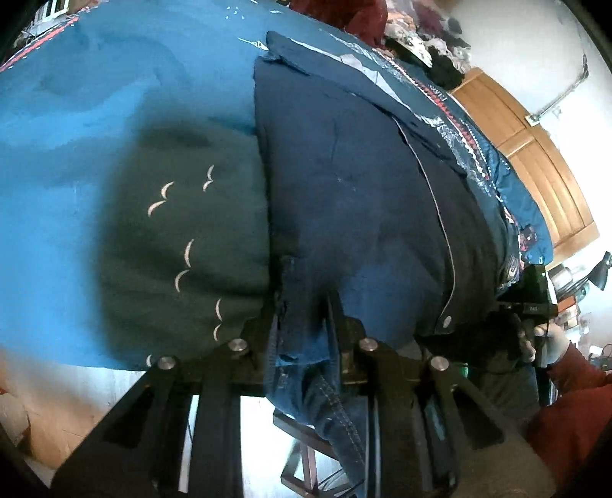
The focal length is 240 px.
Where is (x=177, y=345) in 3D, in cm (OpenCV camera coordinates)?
(-5.4, 4.2, 8.6)

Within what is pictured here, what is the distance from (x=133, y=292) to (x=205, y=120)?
11.4 cm

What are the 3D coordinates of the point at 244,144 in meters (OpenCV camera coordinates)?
(-0.037, -0.066, 0.139)

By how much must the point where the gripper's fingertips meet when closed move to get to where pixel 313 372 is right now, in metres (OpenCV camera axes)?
(0.008, 0.051, 0.017)

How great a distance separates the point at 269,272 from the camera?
0.384 feet

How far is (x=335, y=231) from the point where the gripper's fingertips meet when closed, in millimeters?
48

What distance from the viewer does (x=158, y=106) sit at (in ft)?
0.389

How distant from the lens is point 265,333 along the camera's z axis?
84 mm

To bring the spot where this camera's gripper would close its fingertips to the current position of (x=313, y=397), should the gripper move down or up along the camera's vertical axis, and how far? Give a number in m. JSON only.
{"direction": "down", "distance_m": 0.070}

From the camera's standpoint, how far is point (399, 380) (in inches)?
2.34

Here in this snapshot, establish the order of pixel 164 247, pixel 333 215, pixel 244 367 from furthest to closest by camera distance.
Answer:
pixel 333 215 → pixel 164 247 → pixel 244 367

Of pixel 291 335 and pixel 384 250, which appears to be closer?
pixel 291 335

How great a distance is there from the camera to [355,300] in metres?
0.134

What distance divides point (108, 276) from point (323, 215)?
0.387 feet

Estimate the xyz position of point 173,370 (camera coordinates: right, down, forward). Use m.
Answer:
(-0.041, 0.039, 0.061)

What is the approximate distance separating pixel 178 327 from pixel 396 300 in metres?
0.130

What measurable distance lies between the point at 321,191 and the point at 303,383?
0.433 ft

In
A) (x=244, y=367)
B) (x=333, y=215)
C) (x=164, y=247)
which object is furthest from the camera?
(x=333, y=215)

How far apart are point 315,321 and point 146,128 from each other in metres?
0.150

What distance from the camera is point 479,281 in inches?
8.71

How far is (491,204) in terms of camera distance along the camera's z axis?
447mm

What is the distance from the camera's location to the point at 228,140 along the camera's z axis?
0.135m

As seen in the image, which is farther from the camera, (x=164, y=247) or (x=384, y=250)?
(x=384, y=250)

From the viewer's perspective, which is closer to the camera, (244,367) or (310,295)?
(244,367)

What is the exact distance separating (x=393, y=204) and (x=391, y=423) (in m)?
0.161

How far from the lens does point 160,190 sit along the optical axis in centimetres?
10.1

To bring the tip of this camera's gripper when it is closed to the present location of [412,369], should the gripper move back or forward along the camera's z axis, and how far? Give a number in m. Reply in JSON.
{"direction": "back", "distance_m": 0.063}
